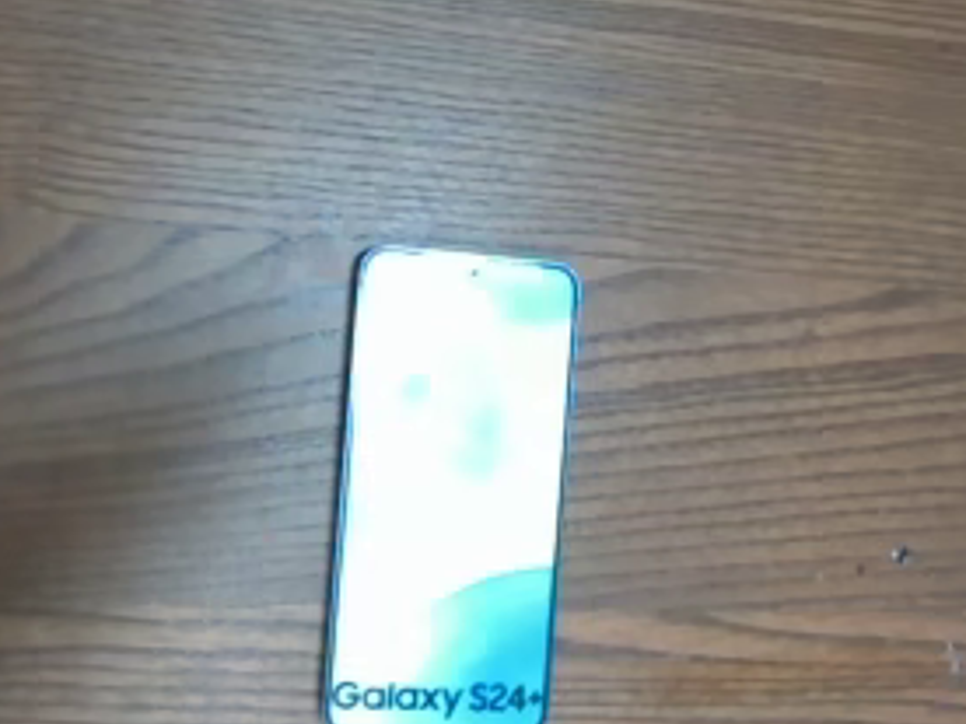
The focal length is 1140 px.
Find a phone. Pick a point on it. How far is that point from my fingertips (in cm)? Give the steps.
Where the fingertips would meet: pixel (365, 681), depth ≈ 9.5 cm
Phone: pixel (463, 316), depth ≈ 37.4 cm
Ahead = object depth - fingertip depth = 37.4 - 9.5 = 27.9 cm
Right of the fingertips ≈ 2.9 cm
Down from the fingertips ≈ -2.1 cm
Straight-line distance = √(ahead² + right² + down²) = √(27.9² + 2.9² + (-2.1)²) = 28.1 cm
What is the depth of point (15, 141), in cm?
35.6
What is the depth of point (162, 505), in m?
0.361
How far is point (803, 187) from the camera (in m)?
0.414
